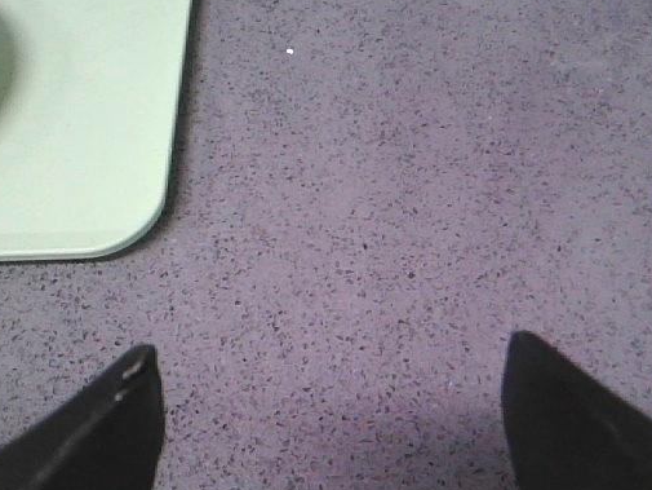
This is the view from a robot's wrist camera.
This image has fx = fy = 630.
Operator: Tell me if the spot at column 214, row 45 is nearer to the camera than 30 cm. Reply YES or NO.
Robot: NO
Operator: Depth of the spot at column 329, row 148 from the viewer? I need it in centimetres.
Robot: 34.4
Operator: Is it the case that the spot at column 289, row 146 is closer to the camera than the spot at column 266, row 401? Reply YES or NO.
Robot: NO
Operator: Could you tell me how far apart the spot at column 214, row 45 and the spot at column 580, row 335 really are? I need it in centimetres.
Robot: 26.3
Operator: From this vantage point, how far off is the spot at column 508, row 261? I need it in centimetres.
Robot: 30.7
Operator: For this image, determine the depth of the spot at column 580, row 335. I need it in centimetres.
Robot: 28.8
